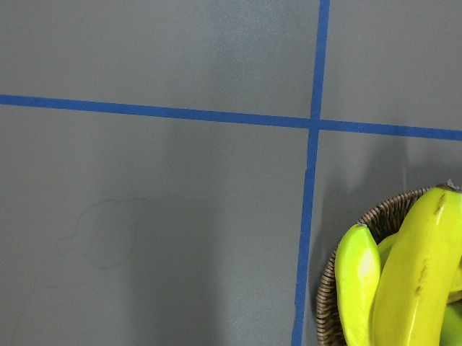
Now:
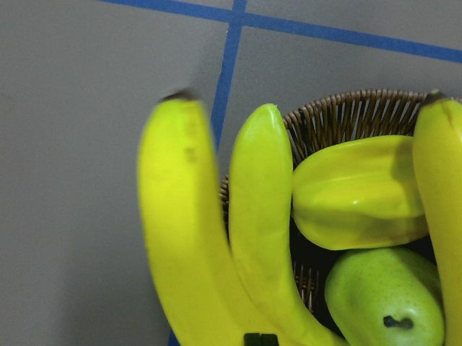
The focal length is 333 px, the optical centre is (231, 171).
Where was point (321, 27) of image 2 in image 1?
[380, 125]
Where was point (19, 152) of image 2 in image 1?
[159, 241]
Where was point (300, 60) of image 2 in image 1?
[366, 153]
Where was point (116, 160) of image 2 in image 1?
[233, 241]
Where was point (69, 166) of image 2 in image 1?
[198, 248]
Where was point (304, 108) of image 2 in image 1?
[382, 206]
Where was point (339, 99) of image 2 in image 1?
[407, 196]
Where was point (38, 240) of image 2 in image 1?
[180, 306]
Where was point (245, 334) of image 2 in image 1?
out of view
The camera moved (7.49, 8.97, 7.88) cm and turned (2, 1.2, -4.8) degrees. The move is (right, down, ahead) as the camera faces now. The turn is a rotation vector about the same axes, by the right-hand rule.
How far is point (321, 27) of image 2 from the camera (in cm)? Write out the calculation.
In image 1: (380, 125)
Lens distortion: small
With the camera's turn undone = (380, 125) rotated by (-2, -1.2, 4.8) degrees = (374, 149)
Shift in y = 149 - 27 = 122 px
Pixels from centre = 149 - 171 = -22 px
Depth = (focal length * move down - pixels from centre * move ahead) / shift = (333 * 8.97 - (-22) * 7.88) / 122 = (2987.01 - (-173.36)) / 122 = 3160.37 / 122 = 25.9 cm
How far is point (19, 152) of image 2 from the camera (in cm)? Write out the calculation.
In image 1: (159, 241)
Lens distortion: small
With the camera's turn undone = (159, 241) rotated by (-2, -1.2, 4.8) degrees = (145, 247)
Shift in x = 145 - 19 = 126 px
Pixels from centre = 145 - 231 = -86 px
Depth = (focal length * move right - pixels from centre * move ahead) / shift = (333 * 7.49 - (-86) * 7.88) / 126 = (2494.17 - (-677.68)) / 126 = 3171.85 / 126 = 25.2 cm
